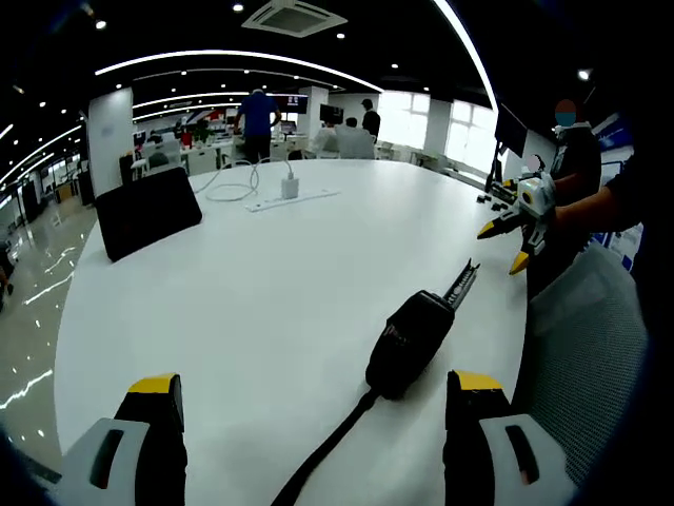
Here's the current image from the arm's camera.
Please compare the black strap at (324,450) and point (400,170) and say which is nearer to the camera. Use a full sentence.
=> Comparing the black strap at (324,450) and point (400,170), the smaller distance from the camera belongs to the black strap at (324,450).
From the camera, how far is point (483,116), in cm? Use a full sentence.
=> From the viewpoint of this photo, point (483,116) is 325.4 cm away.
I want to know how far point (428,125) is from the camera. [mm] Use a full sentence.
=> In this image, the depth of point (428,125) is roughly 4294 mm.
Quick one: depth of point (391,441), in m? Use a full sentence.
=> From the viewpoint of this photo, point (391,441) is 0.140 m away.
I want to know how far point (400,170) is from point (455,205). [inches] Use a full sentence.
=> The 3D distance between point (400,170) and point (455,205) comes to 26.0 in.
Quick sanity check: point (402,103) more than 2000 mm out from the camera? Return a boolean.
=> true
